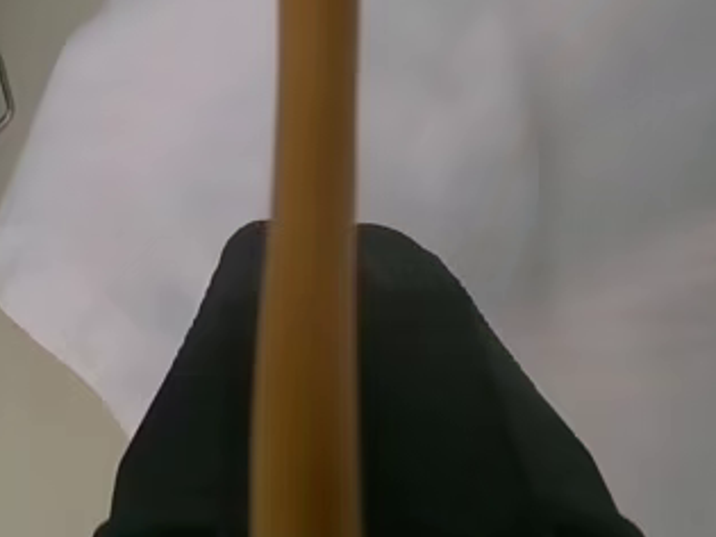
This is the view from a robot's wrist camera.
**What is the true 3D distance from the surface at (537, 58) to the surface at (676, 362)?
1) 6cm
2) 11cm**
1

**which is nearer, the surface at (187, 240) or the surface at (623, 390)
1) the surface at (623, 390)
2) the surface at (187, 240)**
1

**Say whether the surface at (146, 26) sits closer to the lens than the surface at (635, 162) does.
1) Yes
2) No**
2

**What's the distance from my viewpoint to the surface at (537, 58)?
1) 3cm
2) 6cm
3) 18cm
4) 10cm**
3

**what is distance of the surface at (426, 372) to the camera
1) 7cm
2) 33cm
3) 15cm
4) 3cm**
1

